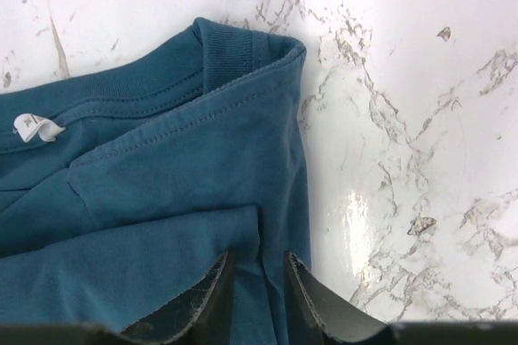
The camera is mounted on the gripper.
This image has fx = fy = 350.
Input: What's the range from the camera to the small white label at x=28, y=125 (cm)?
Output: approx. 14.4 centimeters
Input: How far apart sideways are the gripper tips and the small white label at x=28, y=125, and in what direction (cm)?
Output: left: 9.6 centimeters
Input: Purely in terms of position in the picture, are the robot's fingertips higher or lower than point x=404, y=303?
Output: higher
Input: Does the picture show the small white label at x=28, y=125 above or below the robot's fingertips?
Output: above
